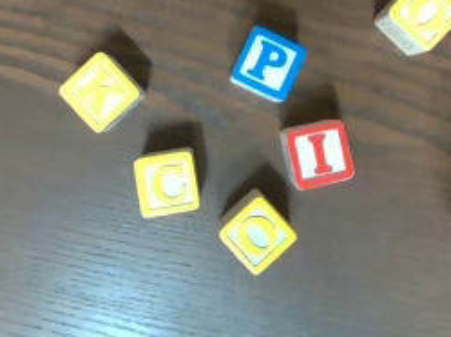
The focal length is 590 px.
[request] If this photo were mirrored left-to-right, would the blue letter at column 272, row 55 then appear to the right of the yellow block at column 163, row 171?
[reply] No.
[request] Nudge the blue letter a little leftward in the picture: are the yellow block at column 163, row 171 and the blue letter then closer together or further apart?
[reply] Closer together.
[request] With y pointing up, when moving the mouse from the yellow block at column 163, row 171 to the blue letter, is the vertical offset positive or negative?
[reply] Positive.
